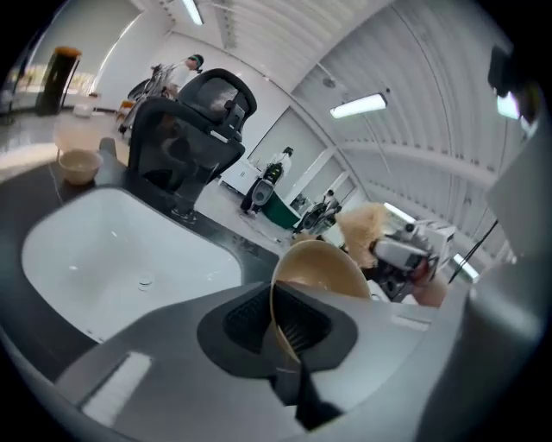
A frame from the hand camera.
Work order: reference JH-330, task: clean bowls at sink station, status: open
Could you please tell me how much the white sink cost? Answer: I'm afraid I can't tell the sink's price from a photo.
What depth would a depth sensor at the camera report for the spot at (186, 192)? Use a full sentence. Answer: In camera coordinates, the spot at (186, 192) has a depth of 22.0 cm.
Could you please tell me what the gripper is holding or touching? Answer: A tan bowl.
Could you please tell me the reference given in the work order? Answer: JH-330
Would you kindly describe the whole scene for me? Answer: This is a wide, fisheye view of a bright indoor workspace with a white ceiling and strip lights. A white sink is set into a dark countertop in the foreground, with bowls and a gripper nearby. Behind it are a black mesh office chair, a person and various equipment.
